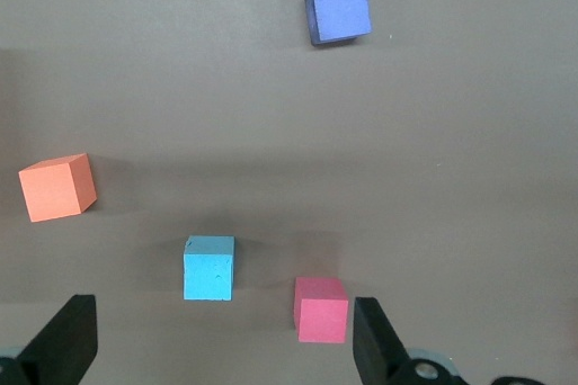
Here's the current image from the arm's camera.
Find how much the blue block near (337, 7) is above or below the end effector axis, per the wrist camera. It's 18.2 cm up.
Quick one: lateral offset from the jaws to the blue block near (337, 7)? 10.0 cm to the right, approximately.
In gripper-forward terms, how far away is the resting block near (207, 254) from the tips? Around 34.1 cm to go.
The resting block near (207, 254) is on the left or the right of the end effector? Pretty sure it's left.
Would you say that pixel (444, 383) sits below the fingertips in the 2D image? Yes.
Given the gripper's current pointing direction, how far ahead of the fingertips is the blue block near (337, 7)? 33.1 cm.
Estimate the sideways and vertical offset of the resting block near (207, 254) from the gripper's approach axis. The gripper should go 4.5 cm to the left and 10.0 cm down.
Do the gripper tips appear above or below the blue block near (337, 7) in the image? In the image, the gripper tips are below the blue block near (337, 7).
